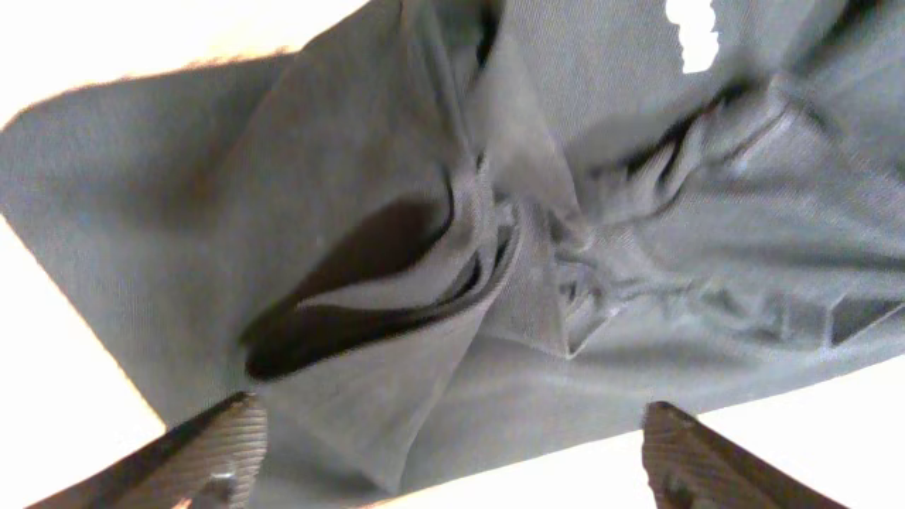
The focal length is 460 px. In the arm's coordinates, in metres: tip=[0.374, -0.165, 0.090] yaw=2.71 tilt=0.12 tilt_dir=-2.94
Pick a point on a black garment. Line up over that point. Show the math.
Black garment: pixel (463, 228)
Where the gripper would land: (433, 280)
Error right in the picture ≈ 0.010 m
Error up in the picture ≈ 0.018 m
Picture right, in the arm's axes = (cos(yaw), sin(yaw)) = (cos(2.71), sin(2.71)) = (-0.908, 0.418)
Picture up, in the arm's axes = (-sin(yaw), cos(yaw)) = (-0.418, -0.908)
Move = error right · picture right + error up · picture up = 0.010 · (-0.908, 0.418) + 0.018 · (-0.418, -0.908) = (-0.017, -0.012) m
Goal = tip + move = (0.374, -0.165) + (-0.017, -0.012) = (0.357, -0.177) m
Length of the move = √((-0.017)² + (-0.012)²) = 0.021 m
Lined up before the move (within 0.02 m)? 0.021 ≥ 0.02, so no
